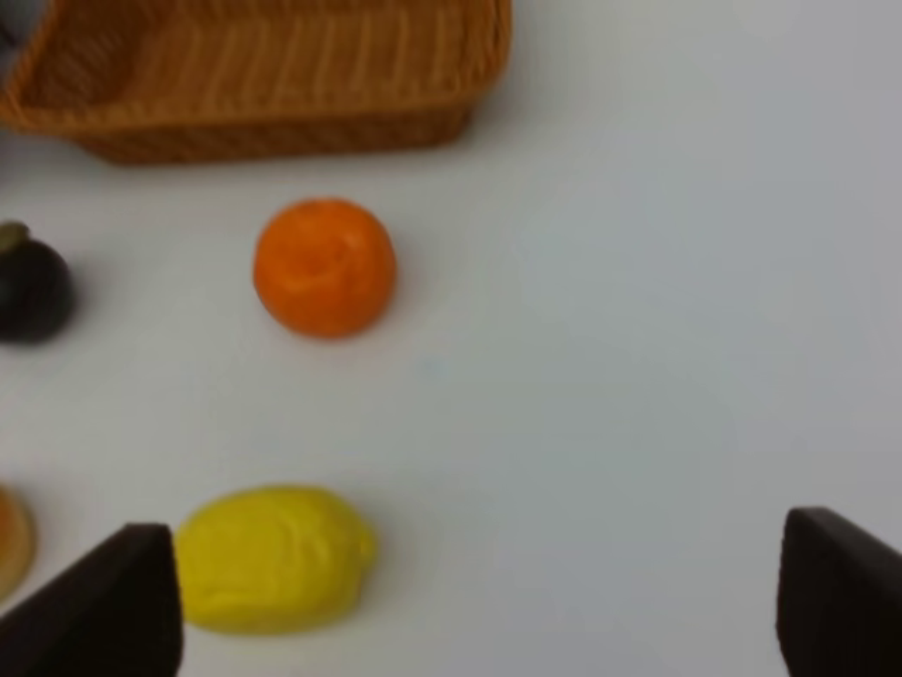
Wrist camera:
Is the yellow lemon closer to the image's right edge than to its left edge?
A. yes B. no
B. no
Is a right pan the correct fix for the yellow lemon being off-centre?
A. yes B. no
B. no
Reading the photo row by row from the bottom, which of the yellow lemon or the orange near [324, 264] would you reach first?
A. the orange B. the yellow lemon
B. the yellow lemon
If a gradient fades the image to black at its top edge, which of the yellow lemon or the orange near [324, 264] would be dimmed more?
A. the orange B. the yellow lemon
A. the orange
